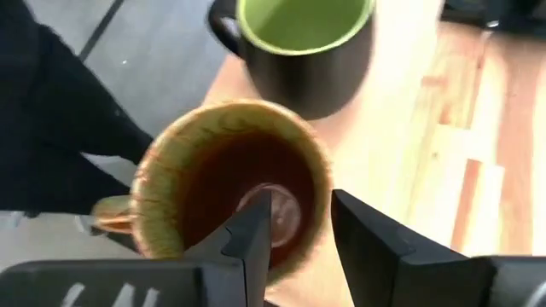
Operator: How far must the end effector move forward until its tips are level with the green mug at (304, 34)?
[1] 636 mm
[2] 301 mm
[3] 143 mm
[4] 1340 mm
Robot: 3
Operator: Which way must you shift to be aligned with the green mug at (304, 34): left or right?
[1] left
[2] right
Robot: 2
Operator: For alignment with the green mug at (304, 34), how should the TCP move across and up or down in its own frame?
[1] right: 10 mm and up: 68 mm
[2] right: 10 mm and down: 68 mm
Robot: 1
